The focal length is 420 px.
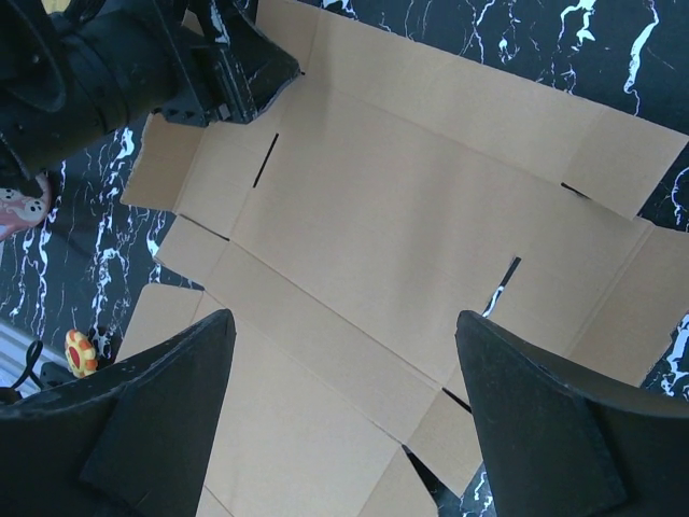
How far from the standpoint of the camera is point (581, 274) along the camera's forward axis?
30.3cm

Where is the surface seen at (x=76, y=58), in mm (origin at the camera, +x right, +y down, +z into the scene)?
(-142, -107, 217)

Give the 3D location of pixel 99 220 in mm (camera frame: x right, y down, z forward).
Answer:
(-320, -55, 537)

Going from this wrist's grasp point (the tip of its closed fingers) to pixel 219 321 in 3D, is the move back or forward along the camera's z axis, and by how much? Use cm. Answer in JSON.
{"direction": "back", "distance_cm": 1.9}

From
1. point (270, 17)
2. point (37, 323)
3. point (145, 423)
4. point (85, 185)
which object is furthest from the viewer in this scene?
point (37, 323)

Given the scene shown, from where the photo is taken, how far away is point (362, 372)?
374mm

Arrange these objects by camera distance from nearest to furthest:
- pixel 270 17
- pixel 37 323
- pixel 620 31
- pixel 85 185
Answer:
1. pixel 620 31
2. pixel 270 17
3. pixel 85 185
4. pixel 37 323

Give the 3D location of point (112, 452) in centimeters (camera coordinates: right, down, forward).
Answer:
(-4.1, 3.3, 7.2)

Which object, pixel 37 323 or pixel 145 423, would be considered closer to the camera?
pixel 145 423

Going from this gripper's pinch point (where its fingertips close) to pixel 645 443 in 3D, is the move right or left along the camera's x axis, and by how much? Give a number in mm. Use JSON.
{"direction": "right", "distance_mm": 40}

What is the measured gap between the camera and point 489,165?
0.33m

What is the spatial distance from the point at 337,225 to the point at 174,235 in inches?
8.06

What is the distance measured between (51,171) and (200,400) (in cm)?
62.8

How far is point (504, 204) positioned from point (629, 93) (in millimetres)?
111

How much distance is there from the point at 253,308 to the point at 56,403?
36.2 centimetres

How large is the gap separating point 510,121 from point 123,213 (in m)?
0.45

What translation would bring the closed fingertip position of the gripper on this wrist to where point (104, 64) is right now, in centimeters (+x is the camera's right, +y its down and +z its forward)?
(-13.0, -12.7, 7.7)

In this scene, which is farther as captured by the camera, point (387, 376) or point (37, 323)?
point (37, 323)

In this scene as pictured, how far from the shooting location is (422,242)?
1.162 ft

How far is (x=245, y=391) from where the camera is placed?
1.407 ft

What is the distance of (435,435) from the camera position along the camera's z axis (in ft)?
1.12

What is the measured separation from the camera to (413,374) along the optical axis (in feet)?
1.16

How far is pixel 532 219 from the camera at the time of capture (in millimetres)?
318

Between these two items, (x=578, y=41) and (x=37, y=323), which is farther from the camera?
(x=37, y=323)

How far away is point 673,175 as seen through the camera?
0.28 metres

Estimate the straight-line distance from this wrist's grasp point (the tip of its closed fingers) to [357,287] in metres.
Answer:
0.23

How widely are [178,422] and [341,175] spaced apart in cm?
31.5
